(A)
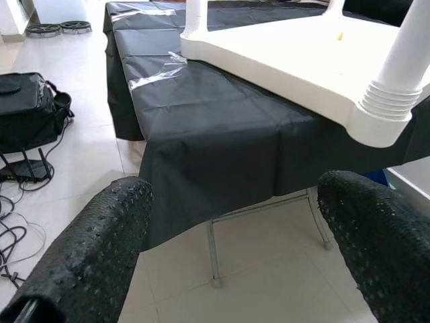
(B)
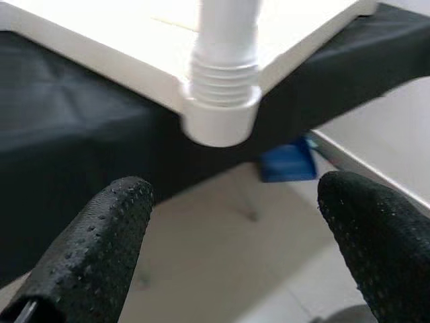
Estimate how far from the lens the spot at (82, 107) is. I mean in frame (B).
10.3 inches
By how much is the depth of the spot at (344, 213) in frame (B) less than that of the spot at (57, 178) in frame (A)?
45.1 inches
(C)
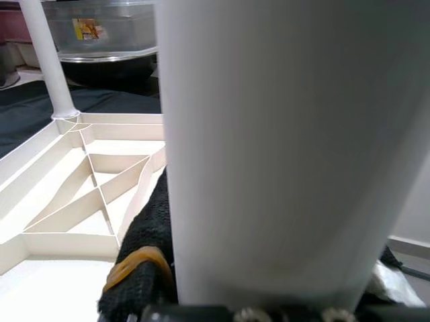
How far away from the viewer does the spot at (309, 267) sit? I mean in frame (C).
2.4 inches
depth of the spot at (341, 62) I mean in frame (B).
14.6 inches
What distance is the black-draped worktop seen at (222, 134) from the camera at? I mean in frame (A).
11.8 inches
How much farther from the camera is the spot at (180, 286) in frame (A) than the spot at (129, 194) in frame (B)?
31.8 inches
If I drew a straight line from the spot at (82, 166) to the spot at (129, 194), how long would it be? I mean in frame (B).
6.5 inches
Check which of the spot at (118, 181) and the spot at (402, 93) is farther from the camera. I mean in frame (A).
the spot at (402, 93)
